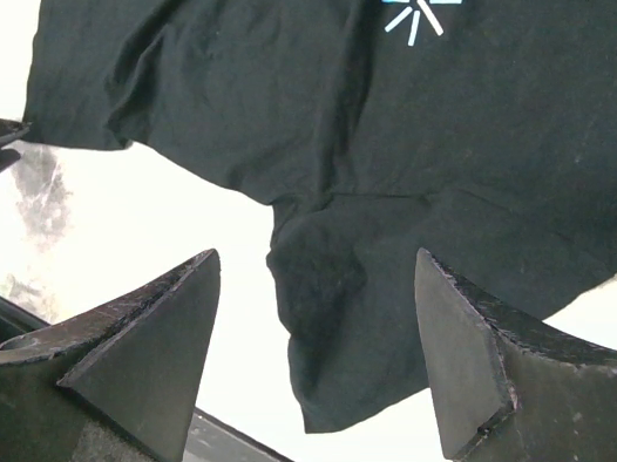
Input: How far ahead along the tool axis is the black cloth near x=519, y=144 from the TCP, in centimetres? A rough figure will do. Digits only.
Output: 11
Input: Is the black cloth near x=519, y=144 leftward or rightward of the gripper?
Output: right
